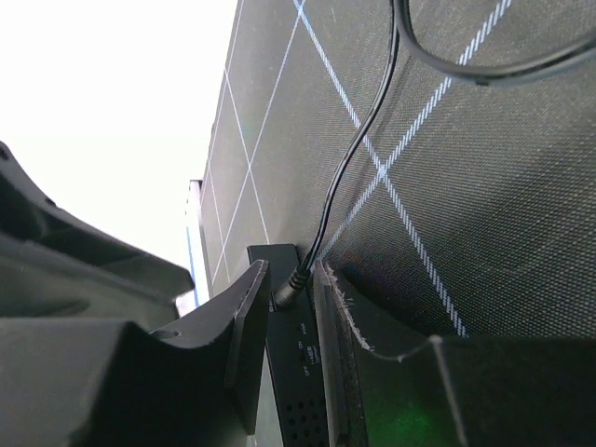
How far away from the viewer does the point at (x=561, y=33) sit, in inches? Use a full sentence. The point at (x=561, y=33) is at a depth of 2.7 inches.
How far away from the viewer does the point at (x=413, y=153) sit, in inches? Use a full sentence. The point at (x=413, y=153) is at a depth of 4.1 inches.
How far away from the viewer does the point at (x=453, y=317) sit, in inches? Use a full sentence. The point at (x=453, y=317) is at a depth of 3.6 inches.
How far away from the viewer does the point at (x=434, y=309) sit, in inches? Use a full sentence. The point at (x=434, y=309) is at a depth of 3.9 inches.
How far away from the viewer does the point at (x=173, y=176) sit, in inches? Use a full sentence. The point at (x=173, y=176) is at a depth of 18.9 inches.
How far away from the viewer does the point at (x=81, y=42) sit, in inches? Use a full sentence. The point at (x=81, y=42) is at a depth of 12.2 inches.
